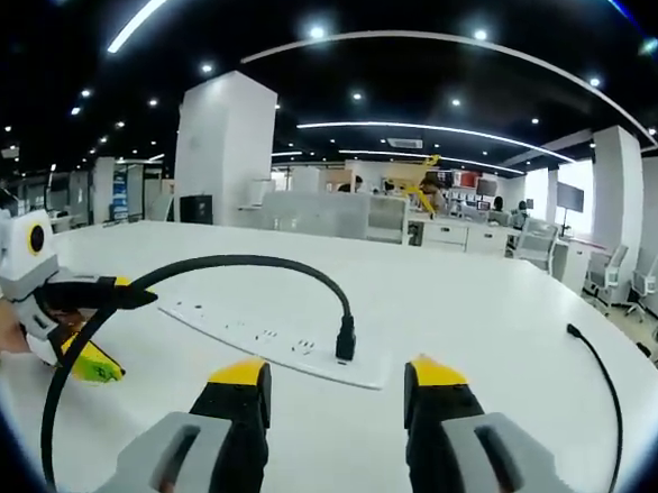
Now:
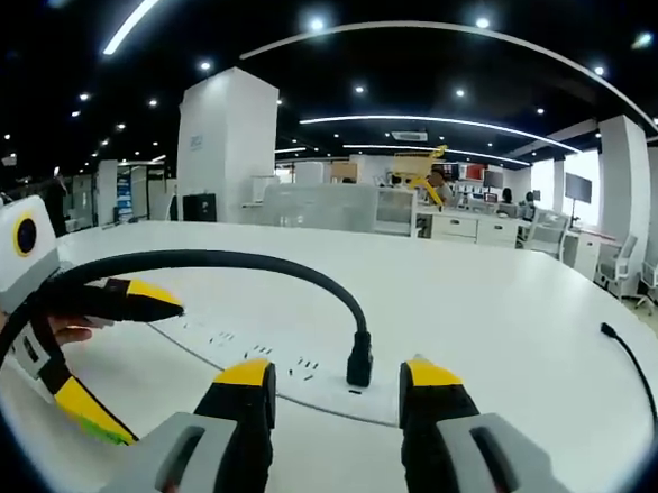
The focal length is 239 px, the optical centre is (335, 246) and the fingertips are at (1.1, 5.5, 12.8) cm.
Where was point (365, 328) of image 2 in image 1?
[350, 312]
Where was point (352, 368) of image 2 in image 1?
[339, 345]
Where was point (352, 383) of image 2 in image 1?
[339, 356]
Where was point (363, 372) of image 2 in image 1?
[348, 347]
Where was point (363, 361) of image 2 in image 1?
[348, 338]
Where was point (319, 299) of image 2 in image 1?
[311, 287]
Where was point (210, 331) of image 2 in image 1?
[222, 319]
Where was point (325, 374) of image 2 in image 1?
[318, 350]
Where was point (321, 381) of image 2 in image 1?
[316, 355]
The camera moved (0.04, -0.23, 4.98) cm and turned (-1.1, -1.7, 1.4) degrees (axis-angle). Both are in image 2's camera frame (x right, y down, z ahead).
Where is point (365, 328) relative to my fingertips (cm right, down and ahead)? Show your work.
Same point in image 1: (350, 312)
Lens distortion: too large to triangulate
Depth by eye: about 14.1 cm
Right of the camera: about 1.9 cm
Down from the camera: about 5.0 cm
From the fingertips = (right, down, depth) - fingertips = (1.9, 5.0, 14.1) - (1.1, 5.5, 12.8) = (0.8, -0.5, 1.3) cm
Between the fingers? maybe
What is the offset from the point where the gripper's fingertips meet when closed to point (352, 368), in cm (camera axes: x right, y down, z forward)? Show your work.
Same point in image 1: (339, 345)
Lens distortion: too large to triangulate
Depth by eye: about 14.4 cm
Right of the camera: about 1.1 cm
Down from the camera: about 8.1 cm
From the fingertips = (right, down, depth) - fingertips = (1.1, 8.1, 14.4) - (1.1, 5.5, 12.8) = (0.0, 2.6, 1.6) cm
Between the fingers? no
